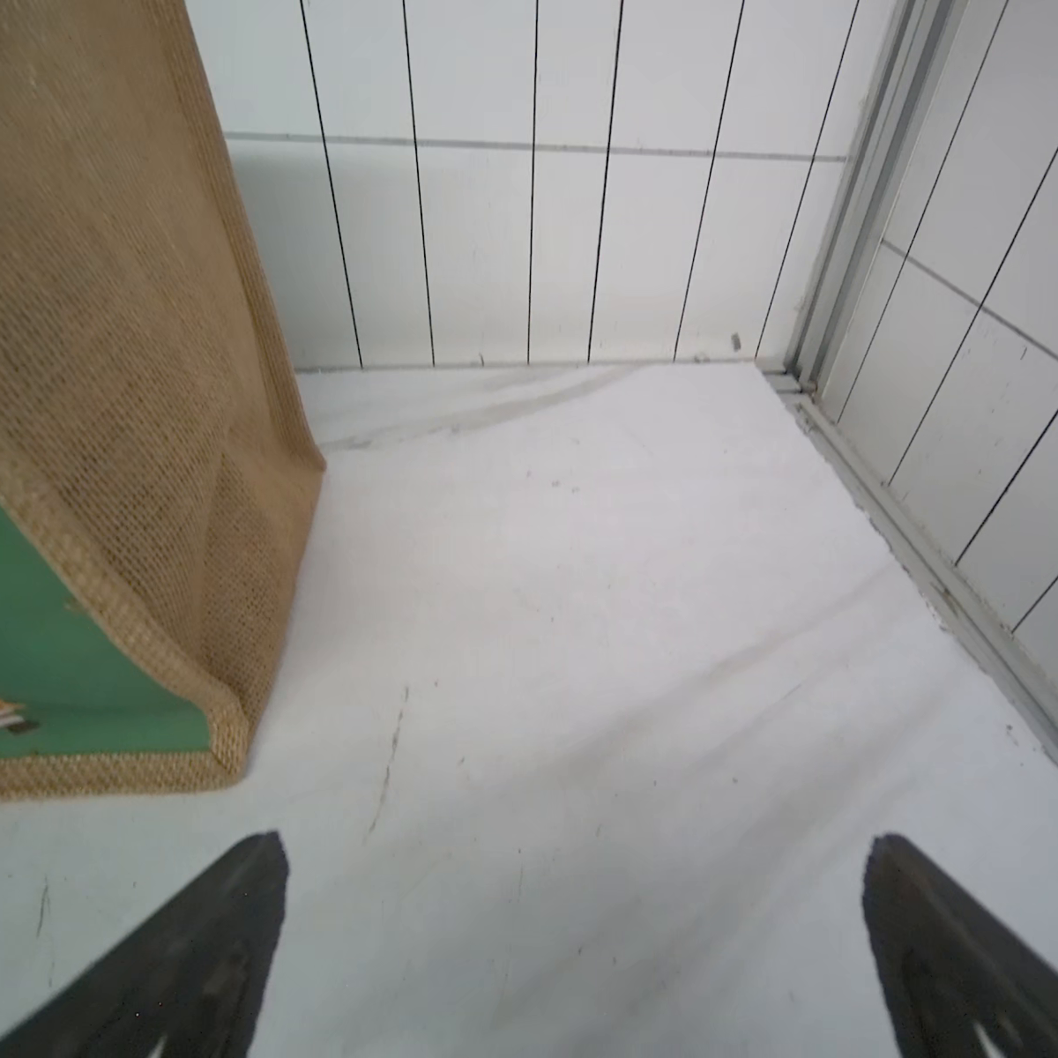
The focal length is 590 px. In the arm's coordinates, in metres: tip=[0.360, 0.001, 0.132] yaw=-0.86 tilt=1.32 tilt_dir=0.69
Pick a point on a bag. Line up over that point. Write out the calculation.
Bag: pixel (35, 460)
Spot straight below the gripper: (544, 1046)
Error right in the image ≈ -0.134 m
Error up in the image ≈ 0.079 m
Image right, in the arm's axes = (cos(yaw), sin(yaw)) = (cos(-0.86), sin(-0.86)) = (0.652, -0.758)
Image up, in the arm's axes = (-sin(yaw), cos(yaw)) = (0.758, 0.652)
Move = error right × image right + error up × image up = -0.134 × (0.652, -0.758) + 0.079 × (0.758, 0.652) = (-0.027, 0.153) m
New position = tip + move = (0.360, 0.001) + (-0.027, 0.153) = (0.333, 0.154) m
Length of the move = √((-0.027)² + 0.153²) = 0.155 m
Lined up before the move (within 0.02 m)? 0.155 ≥ 0.02, so no
